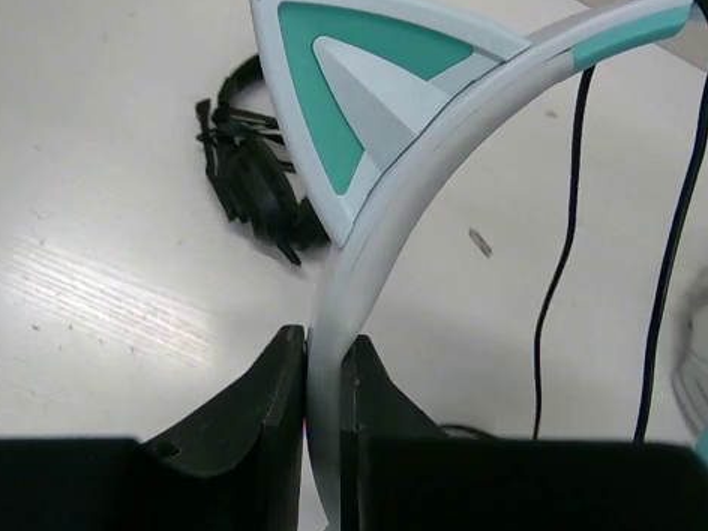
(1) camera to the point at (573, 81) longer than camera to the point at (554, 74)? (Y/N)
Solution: Y.
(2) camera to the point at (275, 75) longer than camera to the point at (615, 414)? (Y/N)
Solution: N.
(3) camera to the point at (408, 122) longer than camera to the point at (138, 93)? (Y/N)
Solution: N.
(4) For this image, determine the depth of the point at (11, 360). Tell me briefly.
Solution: 17.8 in or so.
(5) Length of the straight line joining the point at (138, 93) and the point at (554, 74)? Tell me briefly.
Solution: Close to 18.5 in.
